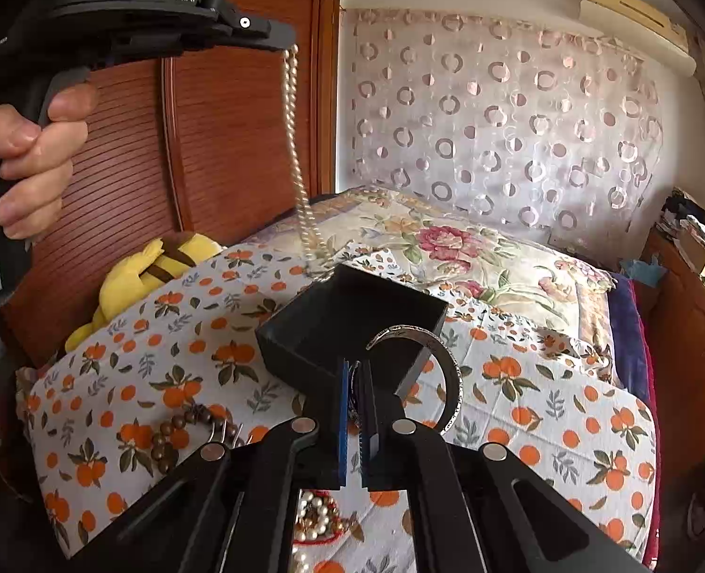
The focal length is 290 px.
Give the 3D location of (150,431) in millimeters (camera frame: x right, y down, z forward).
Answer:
(-188, 133, 196)

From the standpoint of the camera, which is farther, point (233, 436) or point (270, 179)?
point (270, 179)

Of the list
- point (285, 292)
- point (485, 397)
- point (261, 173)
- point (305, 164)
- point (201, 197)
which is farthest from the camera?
point (305, 164)

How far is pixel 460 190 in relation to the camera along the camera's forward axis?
1902mm

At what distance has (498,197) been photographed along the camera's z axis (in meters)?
1.772

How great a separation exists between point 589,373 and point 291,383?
2.297 ft

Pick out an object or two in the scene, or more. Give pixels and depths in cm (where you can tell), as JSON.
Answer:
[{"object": "open black box", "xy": [350, 323], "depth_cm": 32.1}, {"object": "orange-print cloth", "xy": [543, 403], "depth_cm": 22.6}, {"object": "brown bead bracelet", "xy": [185, 432]}, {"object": "necklace", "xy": [296, 158]}, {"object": "yellow plush toy", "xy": [161, 271], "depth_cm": 55.4}, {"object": "silver open bangle", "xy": [449, 370]}]

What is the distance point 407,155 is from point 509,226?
2.955ft

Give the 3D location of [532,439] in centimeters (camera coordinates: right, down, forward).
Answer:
(16.2, 13.5, 19.7)

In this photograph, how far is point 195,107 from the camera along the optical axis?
69.7 cm

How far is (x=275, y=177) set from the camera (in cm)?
113.8

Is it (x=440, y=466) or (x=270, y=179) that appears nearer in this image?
(x=440, y=466)

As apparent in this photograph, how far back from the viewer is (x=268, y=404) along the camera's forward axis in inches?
9.34

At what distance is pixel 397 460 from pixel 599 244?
2.197 metres

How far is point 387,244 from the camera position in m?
1.064

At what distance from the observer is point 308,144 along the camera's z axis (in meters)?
1.232

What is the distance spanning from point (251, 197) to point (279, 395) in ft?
3.261

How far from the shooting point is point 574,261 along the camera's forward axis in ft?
3.346
